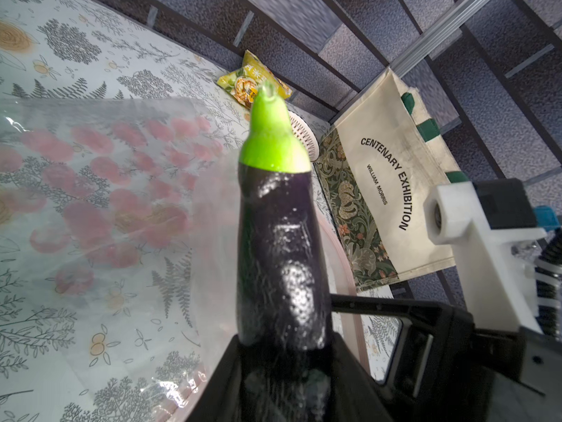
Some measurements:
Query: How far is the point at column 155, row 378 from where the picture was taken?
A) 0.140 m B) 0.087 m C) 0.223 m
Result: C
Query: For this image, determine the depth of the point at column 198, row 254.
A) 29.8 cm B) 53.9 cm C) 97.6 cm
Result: A
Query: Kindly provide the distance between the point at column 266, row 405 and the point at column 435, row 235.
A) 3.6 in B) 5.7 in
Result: B
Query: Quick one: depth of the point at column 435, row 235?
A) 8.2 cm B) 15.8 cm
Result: B
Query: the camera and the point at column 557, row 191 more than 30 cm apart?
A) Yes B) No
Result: A
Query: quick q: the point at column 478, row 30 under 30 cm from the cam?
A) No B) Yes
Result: A
